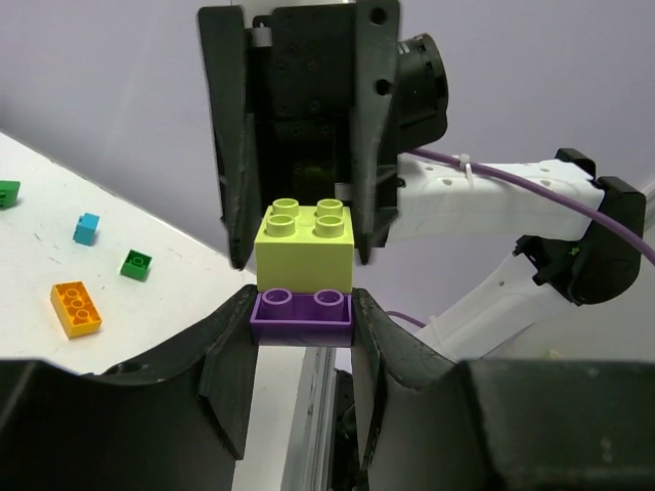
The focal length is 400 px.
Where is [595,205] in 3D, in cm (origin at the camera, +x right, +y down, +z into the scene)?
(23.0, -3.7, 33.2)

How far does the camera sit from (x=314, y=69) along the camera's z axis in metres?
0.195

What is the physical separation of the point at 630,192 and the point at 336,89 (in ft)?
0.928

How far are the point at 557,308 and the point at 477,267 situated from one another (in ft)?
1.184

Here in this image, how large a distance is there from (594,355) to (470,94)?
57.3cm

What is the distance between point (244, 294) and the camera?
0.134m

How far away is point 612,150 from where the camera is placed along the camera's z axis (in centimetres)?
60.3

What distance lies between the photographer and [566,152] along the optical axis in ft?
1.224

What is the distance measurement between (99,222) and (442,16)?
1.885 feet

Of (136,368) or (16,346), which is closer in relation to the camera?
(136,368)

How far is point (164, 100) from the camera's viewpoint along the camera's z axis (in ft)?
2.123

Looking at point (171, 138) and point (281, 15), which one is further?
point (171, 138)

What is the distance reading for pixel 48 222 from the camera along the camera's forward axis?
55.0 cm

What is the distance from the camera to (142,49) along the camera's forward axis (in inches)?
24.14

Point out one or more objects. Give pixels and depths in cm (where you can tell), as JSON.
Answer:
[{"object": "purple brick", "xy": [303, 316]}, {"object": "lime-yellow brick", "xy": [306, 246], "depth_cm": 12.9}]

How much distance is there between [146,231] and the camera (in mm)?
646

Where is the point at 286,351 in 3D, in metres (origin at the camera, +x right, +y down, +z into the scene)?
(-0.052, 0.157, 0.619)
